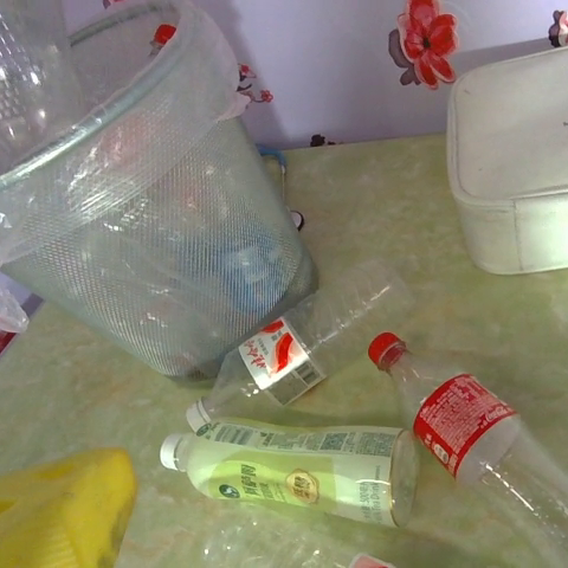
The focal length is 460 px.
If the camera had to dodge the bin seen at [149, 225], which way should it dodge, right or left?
right
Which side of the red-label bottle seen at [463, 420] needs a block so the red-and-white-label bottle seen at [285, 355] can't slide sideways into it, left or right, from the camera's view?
left
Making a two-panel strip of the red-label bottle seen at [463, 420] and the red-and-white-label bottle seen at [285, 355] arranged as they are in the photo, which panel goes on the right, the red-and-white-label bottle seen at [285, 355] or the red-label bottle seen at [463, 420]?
the red-label bottle
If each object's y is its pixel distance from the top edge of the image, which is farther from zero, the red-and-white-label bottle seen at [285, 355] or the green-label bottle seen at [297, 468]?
the green-label bottle
